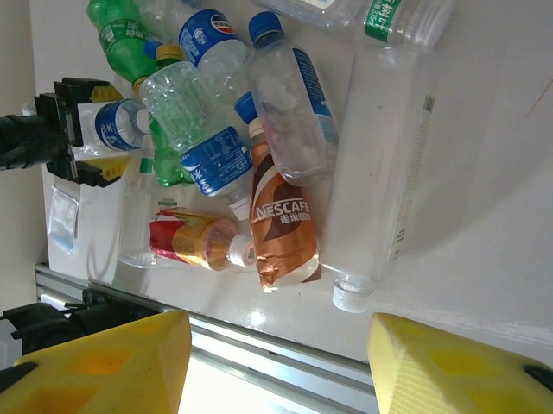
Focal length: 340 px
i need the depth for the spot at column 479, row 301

~0.260 meters

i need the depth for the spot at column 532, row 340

~0.243 meters

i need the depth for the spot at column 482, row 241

~0.255 meters

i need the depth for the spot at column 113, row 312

~0.523 meters

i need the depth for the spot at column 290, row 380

~0.370 meters

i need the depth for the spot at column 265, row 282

~0.295 meters

